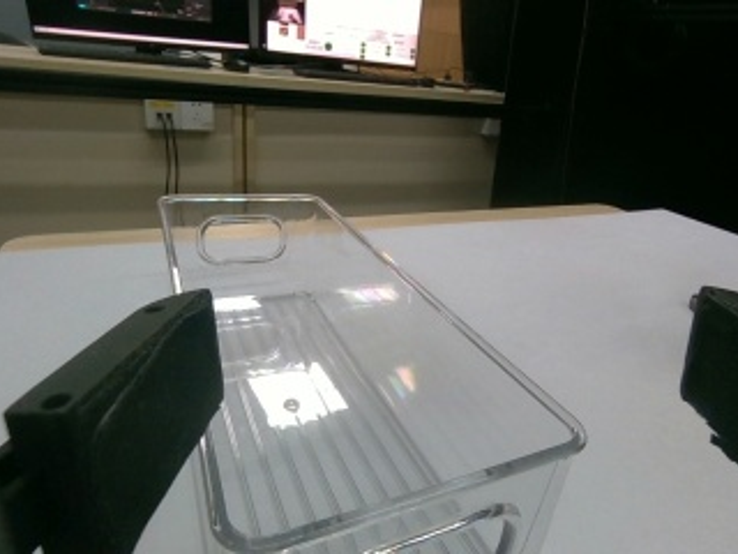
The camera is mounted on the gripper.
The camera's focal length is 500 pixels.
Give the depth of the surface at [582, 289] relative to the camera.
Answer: 42.0 cm
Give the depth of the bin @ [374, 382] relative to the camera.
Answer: 27.3 cm
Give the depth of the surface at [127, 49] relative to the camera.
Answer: 157.7 cm
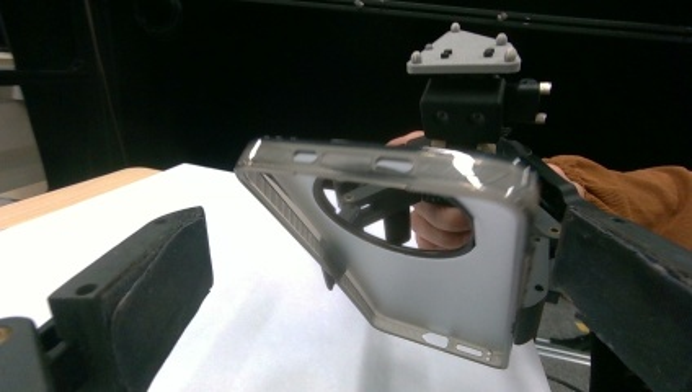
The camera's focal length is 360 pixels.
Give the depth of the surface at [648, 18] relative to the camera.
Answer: 91.4 cm
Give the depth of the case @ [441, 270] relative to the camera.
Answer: 12.2 cm
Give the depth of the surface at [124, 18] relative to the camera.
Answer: 123.8 cm
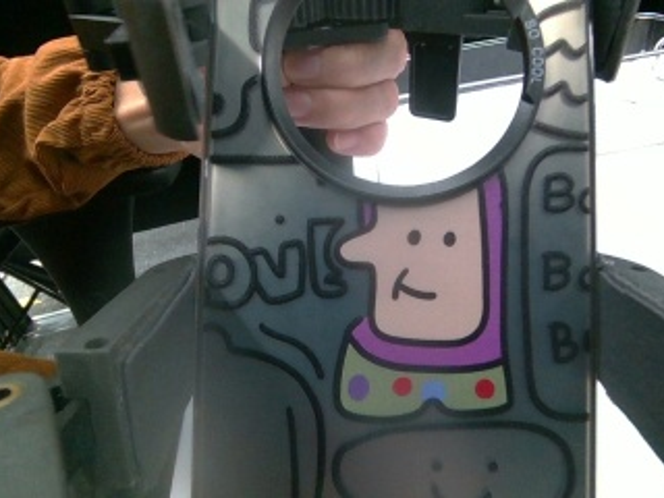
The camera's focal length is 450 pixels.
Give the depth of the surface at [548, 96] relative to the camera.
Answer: 7.5 cm
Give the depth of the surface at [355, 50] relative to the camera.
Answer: 15.2 cm
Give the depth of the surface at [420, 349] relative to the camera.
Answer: 7.5 cm
